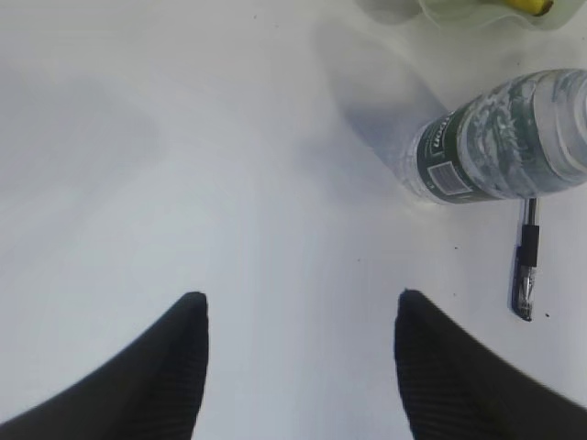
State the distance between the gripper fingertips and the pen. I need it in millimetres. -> 265 millimetres.
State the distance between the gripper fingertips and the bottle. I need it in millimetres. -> 143 millimetres.
